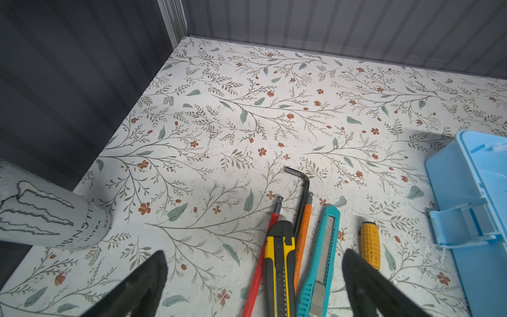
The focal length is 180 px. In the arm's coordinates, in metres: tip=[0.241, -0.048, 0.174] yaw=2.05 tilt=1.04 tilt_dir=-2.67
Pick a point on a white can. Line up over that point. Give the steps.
White can: pixel (46, 216)
Where the gripper would land: (249, 274)
Error right in the picture ≈ -0.202 m
Error up in the picture ≈ 0.045 m
Picture right, in the arm's axes = (cos(yaw), sin(yaw)) = (cos(2.05), sin(2.05)) = (-0.461, 0.887)
Picture up, in the arm's axes = (-sin(yaw), cos(yaw)) = (-0.887, -0.461)
Move = error right * picture right + error up * picture up = -0.202 * (-0.461, 0.887) + 0.045 * (-0.887, -0.461) = (0.053, -0.200) m
Goal = tip + move = (0.241, -0.048) + (0.053, -0.200) = (0.294, -0.248) m
Length of the move = sqrt(0.053^2 + (-0.200)^2) = 0.207 m
Already lined up (within 0.02 m)? 0.207 >= 0.02, so no
